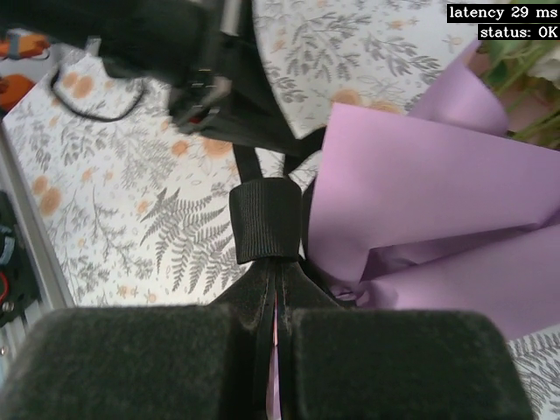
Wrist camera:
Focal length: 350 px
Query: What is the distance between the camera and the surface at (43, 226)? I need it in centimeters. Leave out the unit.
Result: 45.7
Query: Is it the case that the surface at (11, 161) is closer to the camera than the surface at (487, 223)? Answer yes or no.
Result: No.
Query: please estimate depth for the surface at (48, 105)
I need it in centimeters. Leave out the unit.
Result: 53.6
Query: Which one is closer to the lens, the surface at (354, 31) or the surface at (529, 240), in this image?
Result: surface at (529, 240)
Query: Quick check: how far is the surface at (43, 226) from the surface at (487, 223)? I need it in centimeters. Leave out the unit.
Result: 51.0
